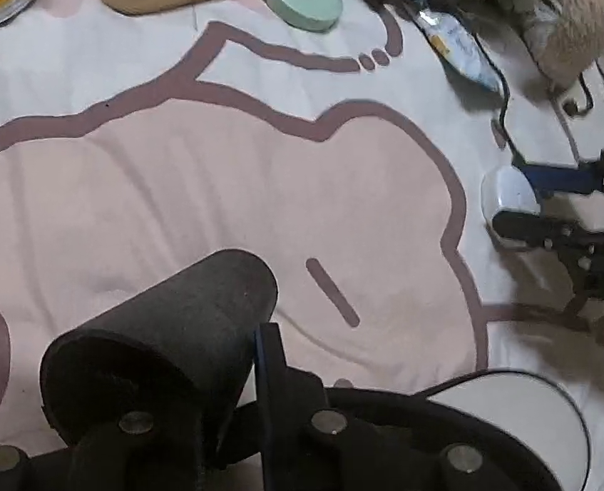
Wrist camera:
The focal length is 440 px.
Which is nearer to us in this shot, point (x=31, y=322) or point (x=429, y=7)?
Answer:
Point (x=31, y=322)
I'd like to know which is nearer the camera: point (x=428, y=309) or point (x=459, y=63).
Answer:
Point (x=428, y=309)
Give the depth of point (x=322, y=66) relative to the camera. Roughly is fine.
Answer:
Around 0.23m
